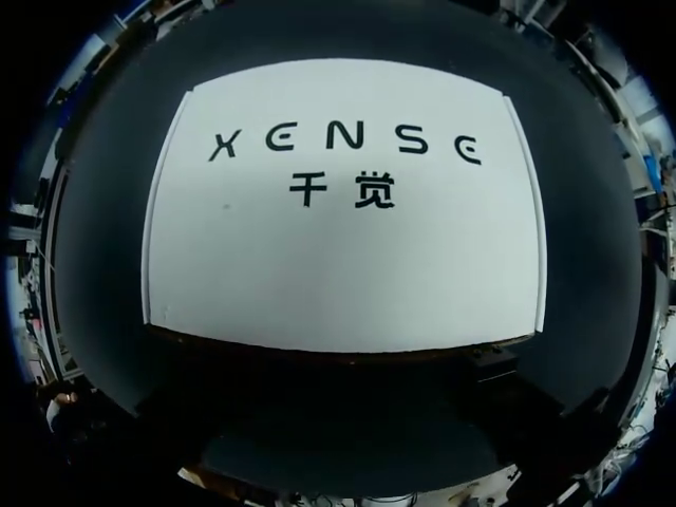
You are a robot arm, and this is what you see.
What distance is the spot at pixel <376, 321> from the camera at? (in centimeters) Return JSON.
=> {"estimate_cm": 9.7}
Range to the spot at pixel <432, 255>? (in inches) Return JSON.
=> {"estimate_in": 3.9}
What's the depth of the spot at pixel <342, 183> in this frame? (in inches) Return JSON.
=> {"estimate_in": 4.0}
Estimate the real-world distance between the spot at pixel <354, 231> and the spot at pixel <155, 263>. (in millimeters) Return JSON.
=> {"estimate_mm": 125}
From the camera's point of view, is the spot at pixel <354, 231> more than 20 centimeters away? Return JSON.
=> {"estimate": false}
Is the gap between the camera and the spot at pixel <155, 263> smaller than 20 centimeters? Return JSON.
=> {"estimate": true}
